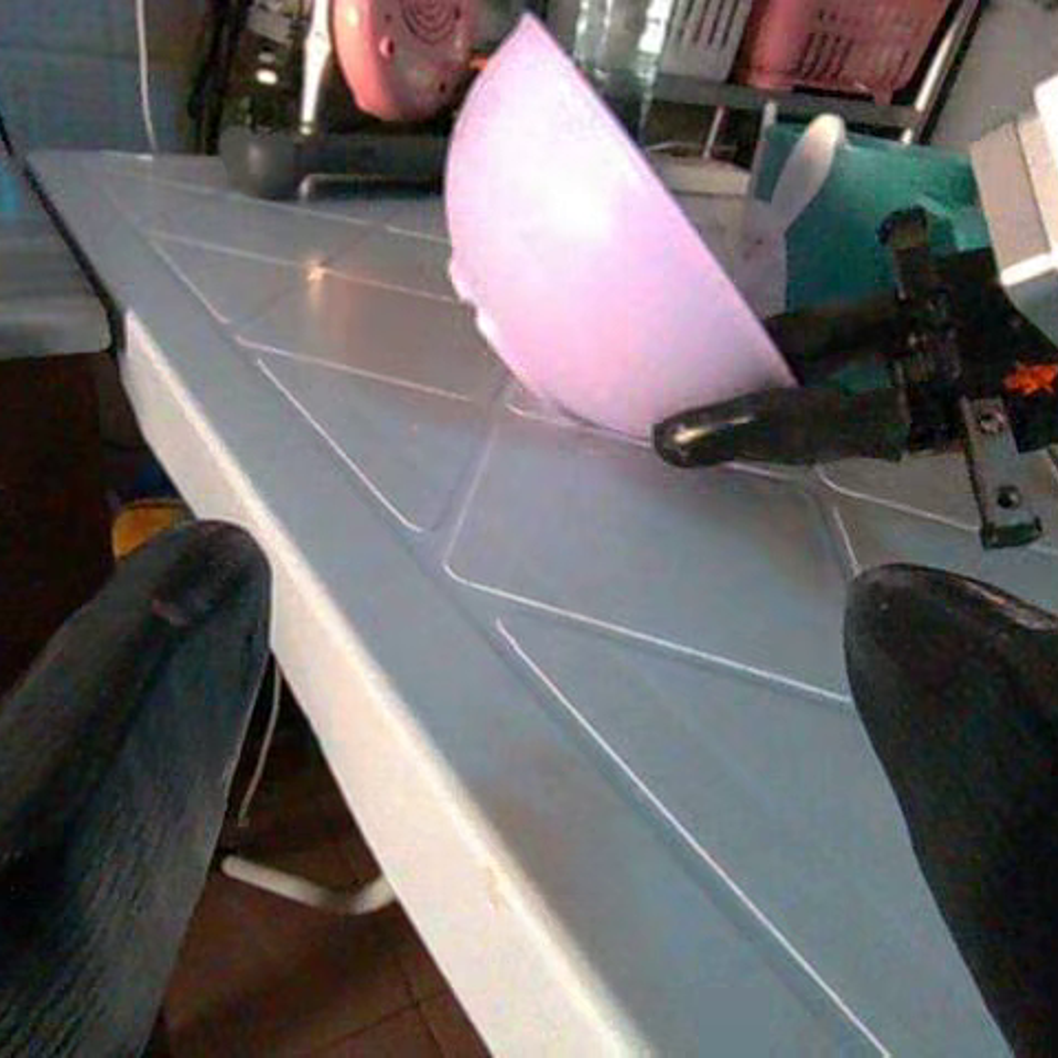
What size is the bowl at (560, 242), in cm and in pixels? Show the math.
True span ≈ 10.9 cm
Opposite edges: (463, 104), (680, 410)
Span in pixels = √((680 − 463)² + (410 − 104)²) = 375 px
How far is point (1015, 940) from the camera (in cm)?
7.0
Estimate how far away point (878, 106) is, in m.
1.01
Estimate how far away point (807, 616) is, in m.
0.22
